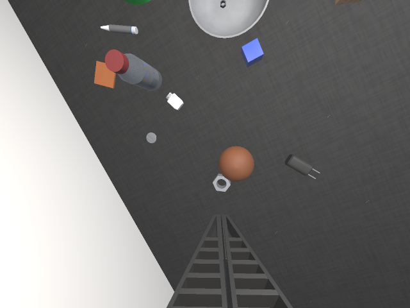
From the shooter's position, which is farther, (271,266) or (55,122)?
(55,122)

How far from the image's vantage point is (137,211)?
431mm

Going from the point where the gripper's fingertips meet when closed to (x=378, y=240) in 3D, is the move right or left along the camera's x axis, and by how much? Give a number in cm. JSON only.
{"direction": "right", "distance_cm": 32.9}

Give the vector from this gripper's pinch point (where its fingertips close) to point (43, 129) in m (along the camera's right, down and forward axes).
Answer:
(-0.416, -0.104, 0.328)

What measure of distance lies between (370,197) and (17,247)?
0.65 m

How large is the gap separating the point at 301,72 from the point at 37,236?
0.58 metres

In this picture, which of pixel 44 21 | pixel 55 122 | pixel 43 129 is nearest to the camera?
pixel 44 21

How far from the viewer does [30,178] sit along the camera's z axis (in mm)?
375

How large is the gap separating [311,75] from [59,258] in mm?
601

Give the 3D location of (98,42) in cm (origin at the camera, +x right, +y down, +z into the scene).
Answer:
(-22.5, -23.5, 37.4)

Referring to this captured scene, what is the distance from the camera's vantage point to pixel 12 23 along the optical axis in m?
0.50

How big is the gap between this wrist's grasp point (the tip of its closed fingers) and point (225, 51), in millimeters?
322

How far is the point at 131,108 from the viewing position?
0.39 metres

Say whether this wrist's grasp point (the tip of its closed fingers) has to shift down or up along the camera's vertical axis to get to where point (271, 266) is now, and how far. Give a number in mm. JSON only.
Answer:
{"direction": "down", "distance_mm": 208}

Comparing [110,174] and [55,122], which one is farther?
[55,122]

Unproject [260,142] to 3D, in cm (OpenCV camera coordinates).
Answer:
(11.0, -2.2, 35.3)

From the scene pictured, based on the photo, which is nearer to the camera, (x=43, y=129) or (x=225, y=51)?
(x=225, y=51)

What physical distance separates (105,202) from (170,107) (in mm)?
350

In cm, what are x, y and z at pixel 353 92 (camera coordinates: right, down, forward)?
(26.1, -10.7, 31.1)

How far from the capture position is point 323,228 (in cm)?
36.1

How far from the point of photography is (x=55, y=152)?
1.468 feet

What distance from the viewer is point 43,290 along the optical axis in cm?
31.8

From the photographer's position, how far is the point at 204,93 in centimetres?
35.5

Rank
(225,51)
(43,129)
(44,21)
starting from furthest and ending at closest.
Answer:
(43,129) → (44,21) → (225,51)

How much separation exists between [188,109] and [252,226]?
285 mm

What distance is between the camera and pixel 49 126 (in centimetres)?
46.3

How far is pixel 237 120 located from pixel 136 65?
20.1 cm
